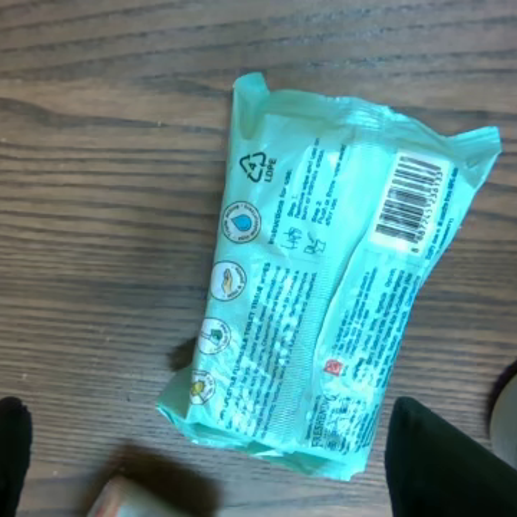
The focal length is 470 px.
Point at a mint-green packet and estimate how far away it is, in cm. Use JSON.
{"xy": [352, 185], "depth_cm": 13.9}
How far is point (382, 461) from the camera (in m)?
0.19
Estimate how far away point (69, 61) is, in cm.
15.8
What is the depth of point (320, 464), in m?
0.17
